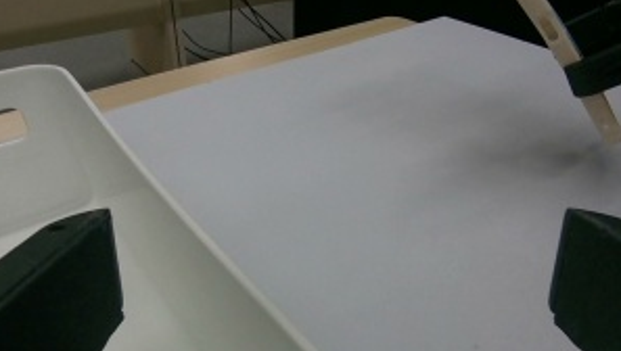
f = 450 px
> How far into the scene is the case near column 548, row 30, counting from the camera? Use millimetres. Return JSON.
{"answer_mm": 298}
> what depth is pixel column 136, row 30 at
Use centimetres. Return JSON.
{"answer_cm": 195.4}
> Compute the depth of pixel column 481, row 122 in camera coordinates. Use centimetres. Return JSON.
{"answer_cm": 42.8}
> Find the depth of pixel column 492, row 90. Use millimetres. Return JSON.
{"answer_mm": 485}
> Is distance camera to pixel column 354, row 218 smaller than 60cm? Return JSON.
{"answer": true}
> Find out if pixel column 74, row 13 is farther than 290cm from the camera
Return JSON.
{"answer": false}
